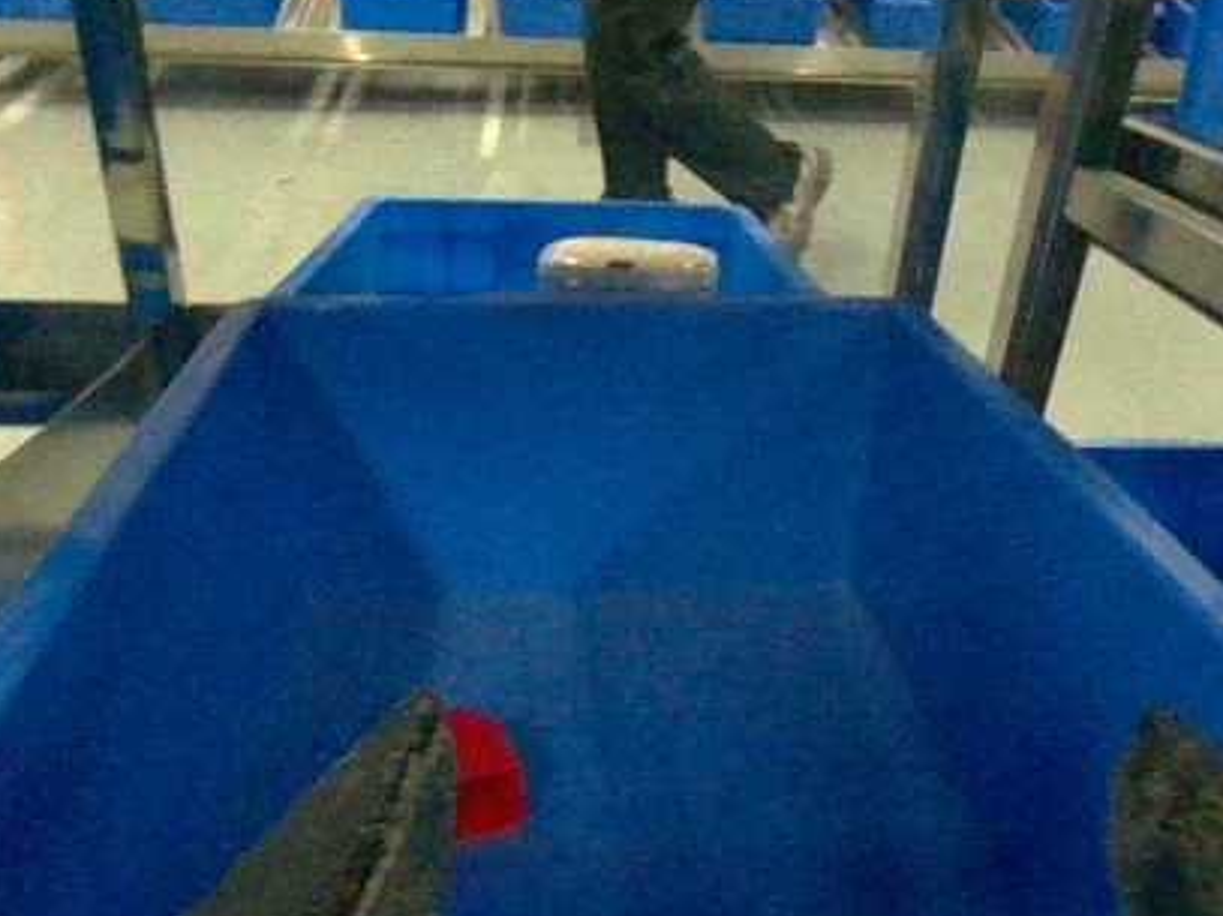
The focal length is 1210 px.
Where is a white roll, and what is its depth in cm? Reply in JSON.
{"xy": [626, 262], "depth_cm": 87.9}
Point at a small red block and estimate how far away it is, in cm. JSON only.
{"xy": [482, 773], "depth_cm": 48.7}
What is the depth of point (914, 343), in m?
0.613
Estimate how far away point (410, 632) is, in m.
0.636
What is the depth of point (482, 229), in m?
1.044
